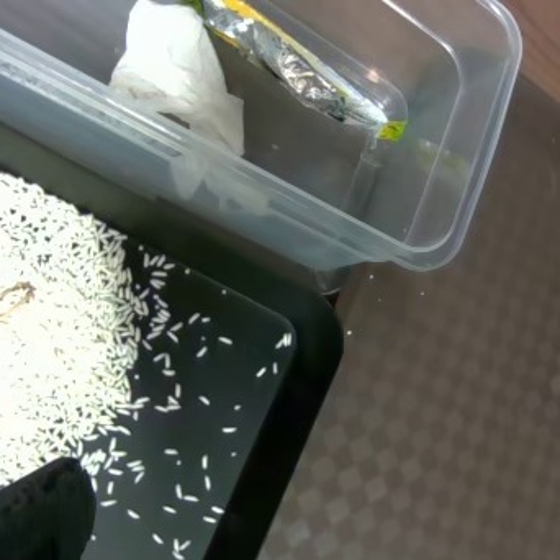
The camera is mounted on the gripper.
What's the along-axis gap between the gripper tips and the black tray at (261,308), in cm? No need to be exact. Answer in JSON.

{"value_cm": 18}

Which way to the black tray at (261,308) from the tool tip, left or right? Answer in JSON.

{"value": "left"}

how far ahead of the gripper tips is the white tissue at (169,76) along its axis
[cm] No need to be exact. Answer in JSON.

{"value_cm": 20}

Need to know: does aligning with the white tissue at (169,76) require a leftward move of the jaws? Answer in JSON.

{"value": true}

